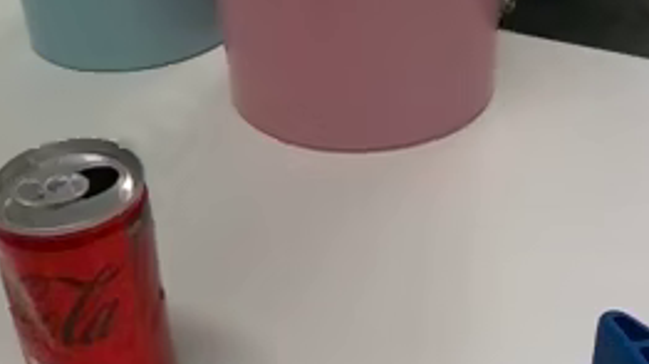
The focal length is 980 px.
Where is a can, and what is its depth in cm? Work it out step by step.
Location: (75, 248)
Opposite edges: (10, 314), (160, 284)
Size in the image = sqrt((160 - 10)**2 + (314 - 284)**2) = 153 px
Real size ~ 5.1 cm
Distance = focal length * real size / size in the image = 980 * 5.1 / 153 = 32.7 cm
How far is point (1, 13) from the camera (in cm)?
70.1
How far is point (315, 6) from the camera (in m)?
0.465
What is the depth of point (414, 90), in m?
0.484
